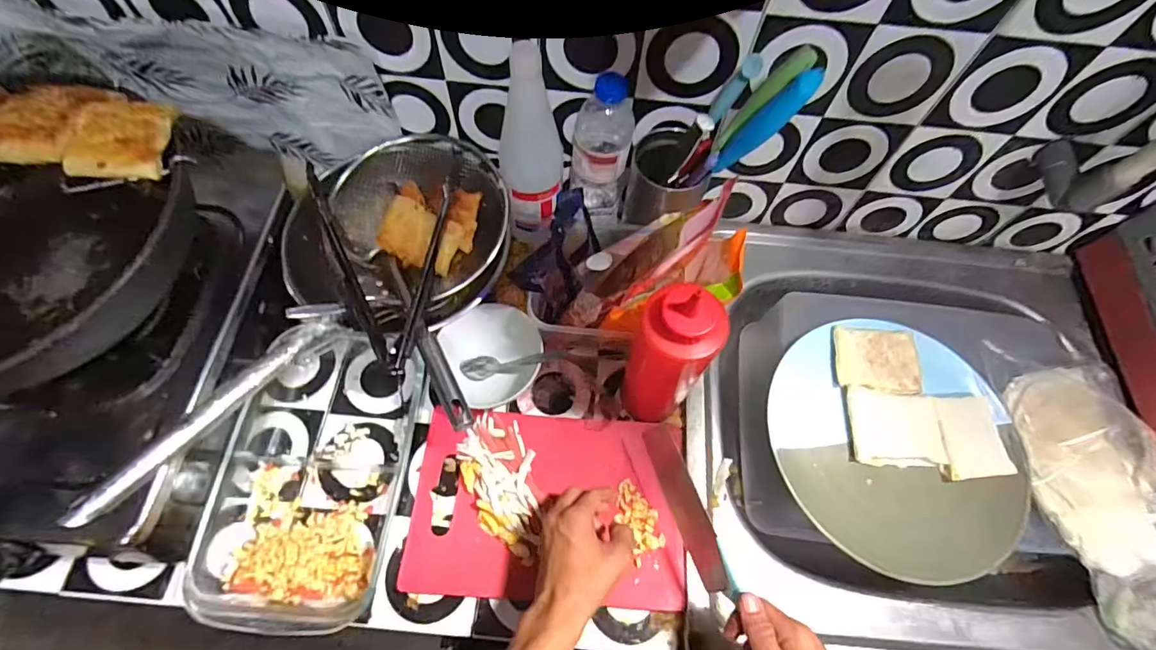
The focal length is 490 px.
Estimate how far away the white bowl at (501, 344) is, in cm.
56.6
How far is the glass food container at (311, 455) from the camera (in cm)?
50.8
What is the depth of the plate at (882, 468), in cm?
51.0
